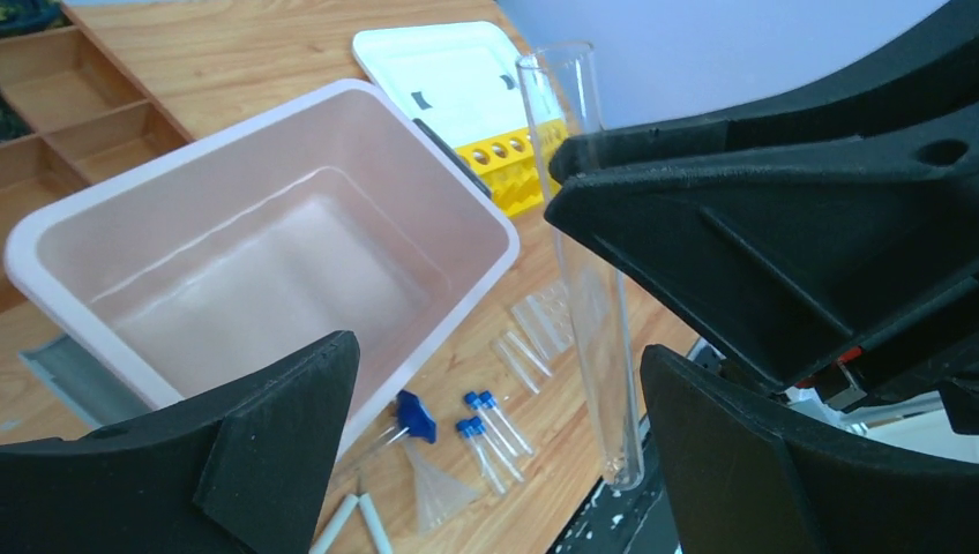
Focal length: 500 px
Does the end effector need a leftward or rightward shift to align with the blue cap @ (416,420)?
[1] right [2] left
[2]
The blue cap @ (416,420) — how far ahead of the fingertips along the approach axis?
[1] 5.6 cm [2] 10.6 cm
[2]
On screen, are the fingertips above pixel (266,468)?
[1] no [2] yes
[2]
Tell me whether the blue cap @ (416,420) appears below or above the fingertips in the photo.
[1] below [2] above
[1]
